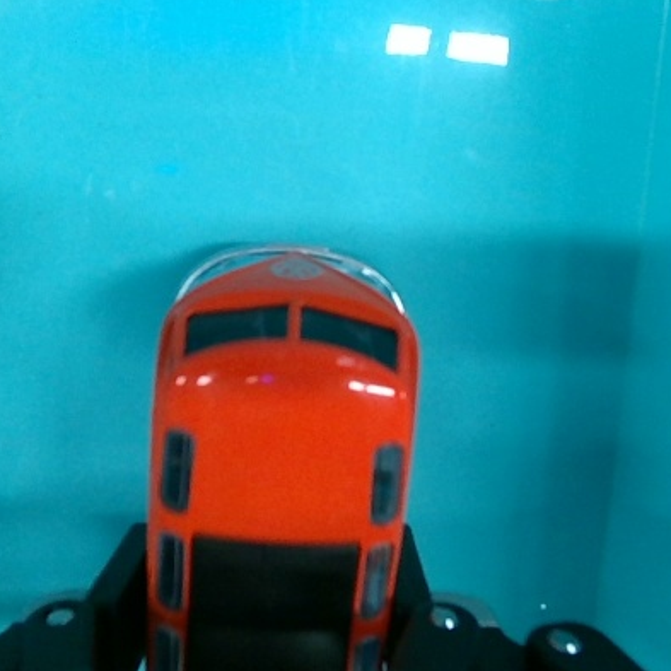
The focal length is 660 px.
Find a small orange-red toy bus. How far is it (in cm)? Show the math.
Location: (280, 466)
Opposite edges: (151, 482), (405, 497)
Size in the image = √((405 − 151)² + (497 − 482)²) = 254 px
Physical size ≈ 4.2 cm
Distance from the camera = focal length × physical size / size in the image = 660 × 4.2 / 254 = 10.9 cm
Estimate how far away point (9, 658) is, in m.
0.110
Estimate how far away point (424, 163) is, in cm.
15.5
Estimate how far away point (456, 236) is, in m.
0.162
